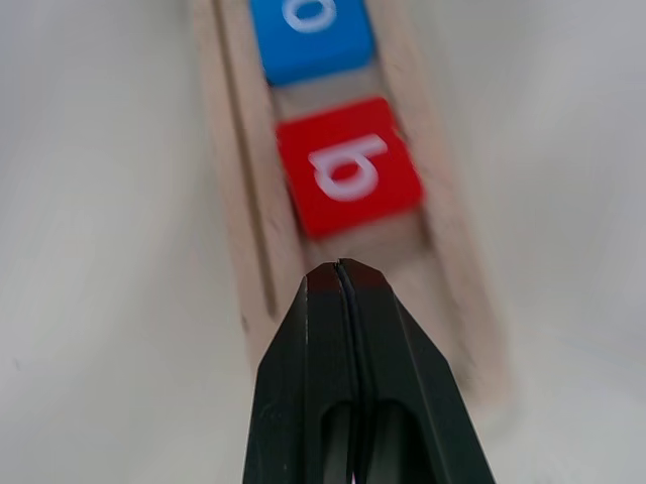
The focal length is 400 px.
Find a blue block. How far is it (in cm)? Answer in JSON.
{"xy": [310, 39], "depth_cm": 11.7}
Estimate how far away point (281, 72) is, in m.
0.12
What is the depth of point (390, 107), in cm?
11.2
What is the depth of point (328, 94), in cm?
12.1
